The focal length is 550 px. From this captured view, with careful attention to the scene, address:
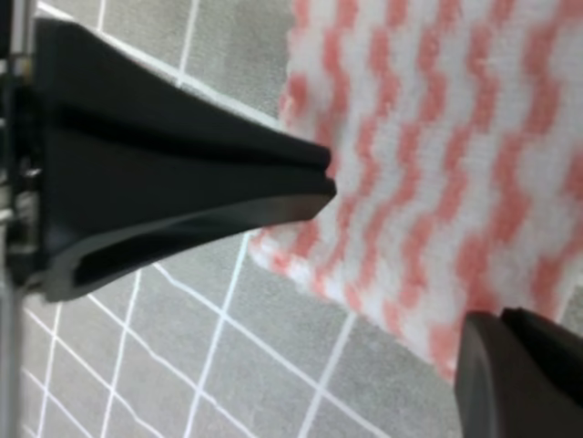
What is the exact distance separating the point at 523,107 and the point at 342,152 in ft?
0.16

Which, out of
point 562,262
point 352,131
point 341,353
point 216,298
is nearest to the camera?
point 562,262

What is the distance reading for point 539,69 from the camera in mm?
129

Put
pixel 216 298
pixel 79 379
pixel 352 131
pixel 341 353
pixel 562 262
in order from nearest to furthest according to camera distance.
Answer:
pixel 562 262 < pixel 352 131 < pixel 341 353 < pixel 216 298 < pixel 79 379

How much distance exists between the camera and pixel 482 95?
13.7cm

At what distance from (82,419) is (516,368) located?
0.823 feet

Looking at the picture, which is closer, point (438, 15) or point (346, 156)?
point (438, 15)

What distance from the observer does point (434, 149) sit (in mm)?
146

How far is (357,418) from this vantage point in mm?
186

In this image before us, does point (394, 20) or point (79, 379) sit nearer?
point (394, 20)

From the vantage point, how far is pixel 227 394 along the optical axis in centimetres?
21.9

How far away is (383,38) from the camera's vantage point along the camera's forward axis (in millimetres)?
150

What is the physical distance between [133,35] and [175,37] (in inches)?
0.88

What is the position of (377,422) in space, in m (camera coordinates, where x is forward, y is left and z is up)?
(0.182, -0.031, -0.061)

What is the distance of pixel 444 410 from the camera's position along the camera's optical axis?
0.17 meters

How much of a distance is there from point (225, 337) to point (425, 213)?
0.10 meters

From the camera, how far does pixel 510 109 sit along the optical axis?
13.4cm

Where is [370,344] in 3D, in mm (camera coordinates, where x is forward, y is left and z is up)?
(177, -28, -35)

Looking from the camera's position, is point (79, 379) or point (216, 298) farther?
point (79, 379)

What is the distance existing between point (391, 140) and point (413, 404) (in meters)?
0.08

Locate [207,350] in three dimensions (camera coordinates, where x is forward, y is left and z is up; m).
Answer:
(0.221, 0.030, -0.046)

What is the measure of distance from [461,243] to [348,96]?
0.05m

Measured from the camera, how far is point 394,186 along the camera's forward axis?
0.501 feet
